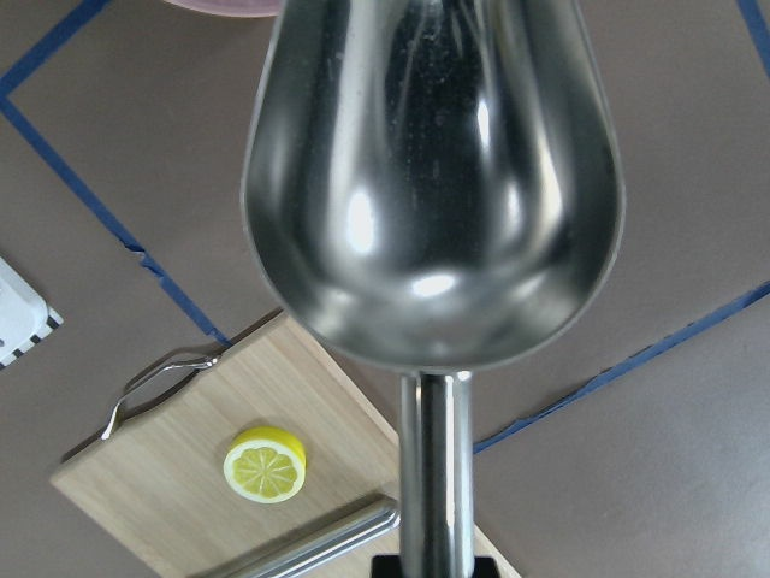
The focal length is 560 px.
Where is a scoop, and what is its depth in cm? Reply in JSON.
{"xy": [434, 186], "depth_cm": 13.3}
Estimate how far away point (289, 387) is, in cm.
39.8
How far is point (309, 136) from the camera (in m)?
0.136
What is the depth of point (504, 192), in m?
0.133
